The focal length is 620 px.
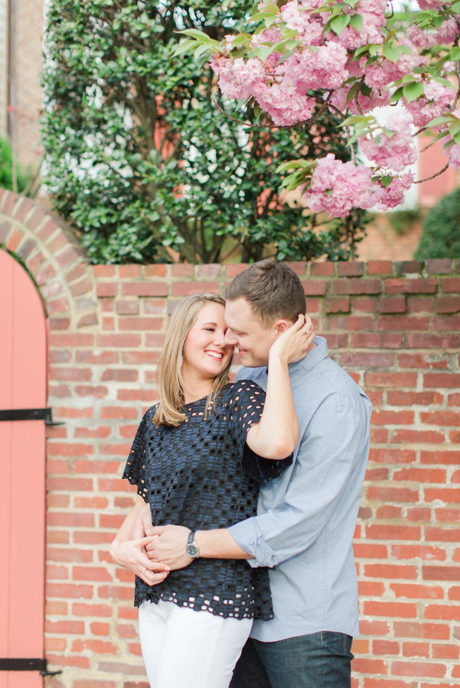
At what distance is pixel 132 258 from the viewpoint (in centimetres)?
329

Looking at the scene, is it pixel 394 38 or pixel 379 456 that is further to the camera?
pixel 379 456

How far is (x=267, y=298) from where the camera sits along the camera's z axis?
179 cm

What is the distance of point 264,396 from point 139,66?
2.07 metres

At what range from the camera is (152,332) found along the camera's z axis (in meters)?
2.94

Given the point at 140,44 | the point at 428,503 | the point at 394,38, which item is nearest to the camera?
the point at 394,38

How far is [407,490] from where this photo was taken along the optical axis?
271cm

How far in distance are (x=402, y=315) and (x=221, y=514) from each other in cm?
139

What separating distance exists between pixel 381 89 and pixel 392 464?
1.64 m

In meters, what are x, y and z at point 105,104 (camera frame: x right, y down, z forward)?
(-0.67, -1.29, 3.32)

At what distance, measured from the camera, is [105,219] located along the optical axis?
3.18 meters

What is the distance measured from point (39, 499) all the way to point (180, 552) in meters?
1.43

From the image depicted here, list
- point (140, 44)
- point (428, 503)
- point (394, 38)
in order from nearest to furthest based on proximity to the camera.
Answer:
1. point (394, 38)
2. point (428, 503)
3. point (140, 44)

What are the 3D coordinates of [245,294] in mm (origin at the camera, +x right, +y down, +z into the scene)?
(45, -145, 1801)

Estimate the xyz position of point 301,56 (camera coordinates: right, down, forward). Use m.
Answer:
(0.18, -0.72, 1.54)

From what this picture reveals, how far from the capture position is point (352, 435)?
1690 mm

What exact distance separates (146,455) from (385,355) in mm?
1260

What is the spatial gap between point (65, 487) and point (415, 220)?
29.6 ft

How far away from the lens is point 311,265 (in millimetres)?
2836

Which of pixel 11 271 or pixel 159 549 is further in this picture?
pixel 11 271

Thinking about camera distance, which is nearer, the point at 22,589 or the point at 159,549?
the point at 159,549

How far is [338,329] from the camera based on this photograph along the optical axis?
2805 millimetres

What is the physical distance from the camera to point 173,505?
183 centimetres
